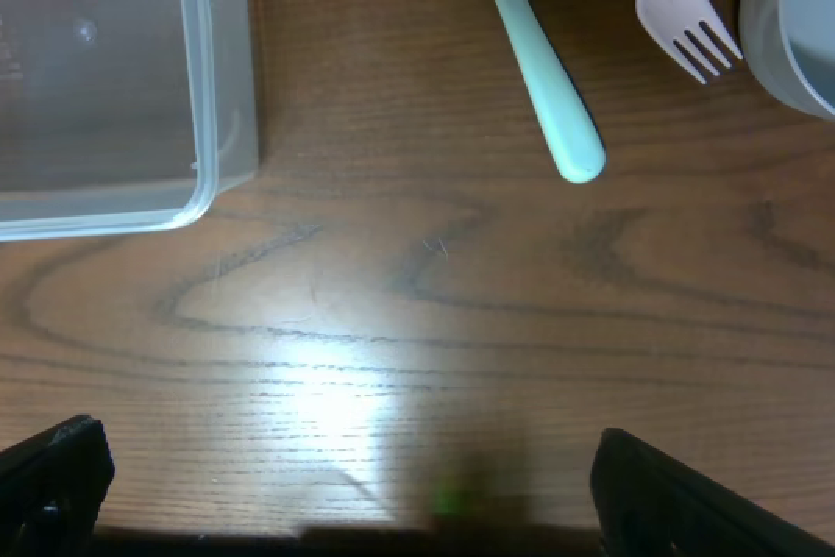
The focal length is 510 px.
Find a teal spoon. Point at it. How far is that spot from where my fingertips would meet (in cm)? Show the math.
Where the fingertips would meet: at (342, 464), depth ~ 9.5 cm
Teal spoon: at (575, 145), depth ~ 23.6 cm
Ahead = object depth - fingertip depth = 23.6 - 9.5 = 14.1 cm
Right of the fingertips ~ 10.9 cm
Down from the fingertips ~ -9.7 cm
Straight-line distance = sqrt(ahead**2 + right**2 + down**2) = sqrt(14.1**2 + 10.9**2 + (-9.7)**2) = 20.3 cm
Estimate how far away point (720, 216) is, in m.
0.24
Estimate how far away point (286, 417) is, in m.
0.30
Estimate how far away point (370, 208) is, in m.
0.26
